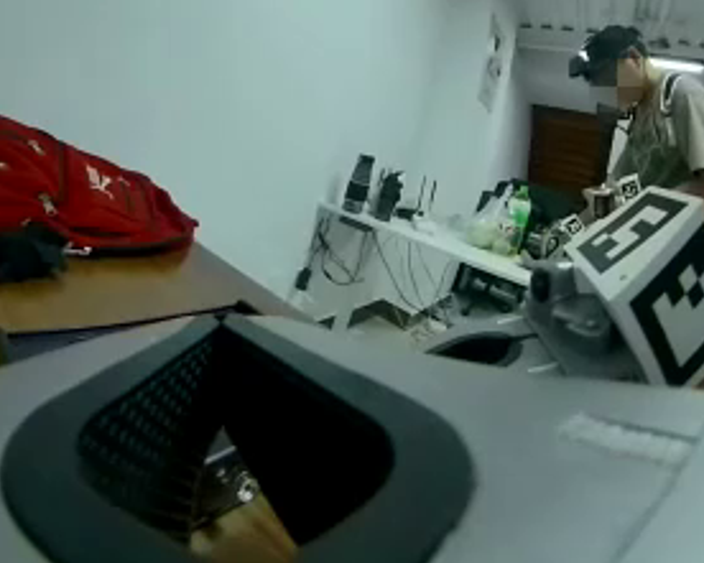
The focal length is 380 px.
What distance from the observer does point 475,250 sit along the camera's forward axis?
164.2 centimetres

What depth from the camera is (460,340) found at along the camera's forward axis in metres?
0.241

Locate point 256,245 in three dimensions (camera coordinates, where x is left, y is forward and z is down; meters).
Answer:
(0.346, 1.424, -0.123)

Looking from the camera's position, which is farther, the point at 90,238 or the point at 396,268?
the point at 396,268

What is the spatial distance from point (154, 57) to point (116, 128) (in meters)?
0.214

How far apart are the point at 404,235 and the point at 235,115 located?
80.3 cm

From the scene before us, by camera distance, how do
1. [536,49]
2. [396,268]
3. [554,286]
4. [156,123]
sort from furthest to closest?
1. [536,49]
2. [396,268]
3. [156,123]
4. [554,286]

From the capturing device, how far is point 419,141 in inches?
91.61

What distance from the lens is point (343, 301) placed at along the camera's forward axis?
2.003 m

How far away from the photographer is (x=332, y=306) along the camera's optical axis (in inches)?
77.89

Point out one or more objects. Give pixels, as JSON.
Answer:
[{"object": "box", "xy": [49, 342]}]

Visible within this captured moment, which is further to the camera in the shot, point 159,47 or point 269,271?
point 269,271

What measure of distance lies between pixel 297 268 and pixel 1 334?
60.78 inches

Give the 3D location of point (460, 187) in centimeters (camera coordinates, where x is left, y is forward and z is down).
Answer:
(-73.8, 264.8, -59.0)

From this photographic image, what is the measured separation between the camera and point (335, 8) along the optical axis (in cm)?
123.4

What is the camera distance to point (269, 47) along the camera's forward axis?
3.420 feet

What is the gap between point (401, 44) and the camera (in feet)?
5.721

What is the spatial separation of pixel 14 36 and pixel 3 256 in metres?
0.536
